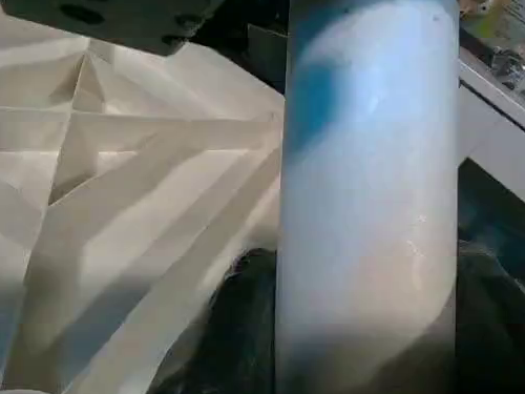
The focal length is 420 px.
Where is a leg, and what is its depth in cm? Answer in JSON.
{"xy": [368, 212], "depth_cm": 7.8}
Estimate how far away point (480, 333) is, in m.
0.076
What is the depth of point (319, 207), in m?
0.081
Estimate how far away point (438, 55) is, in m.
0.085
